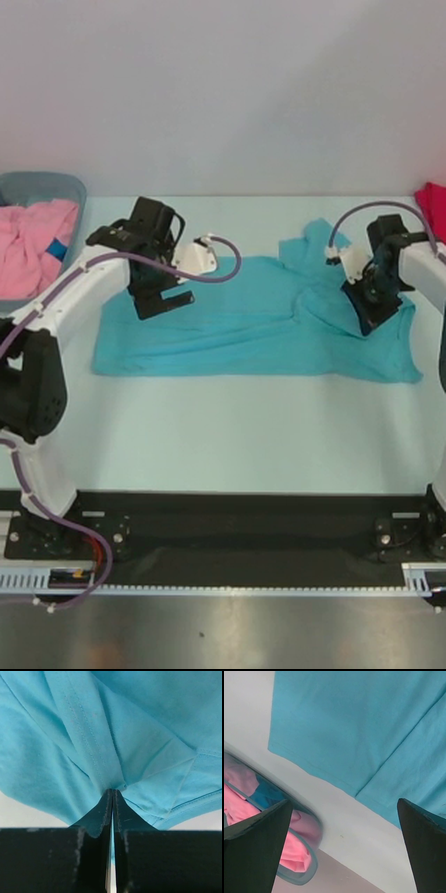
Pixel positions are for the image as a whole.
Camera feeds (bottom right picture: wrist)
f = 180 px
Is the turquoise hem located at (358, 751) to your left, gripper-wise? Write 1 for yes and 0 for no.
0
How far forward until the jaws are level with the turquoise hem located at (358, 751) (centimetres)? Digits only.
10.8
